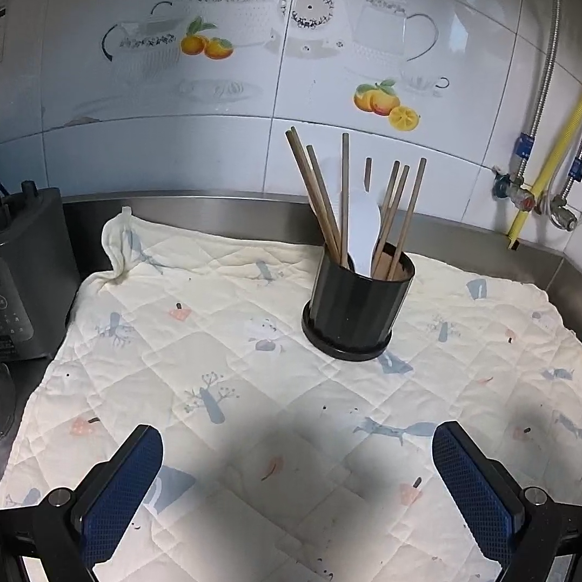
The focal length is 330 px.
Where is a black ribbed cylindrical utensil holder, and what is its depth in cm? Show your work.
Location: (350, 313)
Opposite edges: (313, 285), (396, 315)
Size in the image = √((396 − 313)² + (315 − 285)²) = 88 px
Physical size ≈ 9.6 cm
Distance from the camera = focal length × physical size ÷ size in the image = 330 × 9.6 ÷ 88 = 36.0 cm
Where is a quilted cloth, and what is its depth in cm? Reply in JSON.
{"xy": [299, 520], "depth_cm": 23.6}
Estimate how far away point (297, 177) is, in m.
0.42
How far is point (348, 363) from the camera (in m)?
0.37
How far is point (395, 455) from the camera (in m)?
0.29
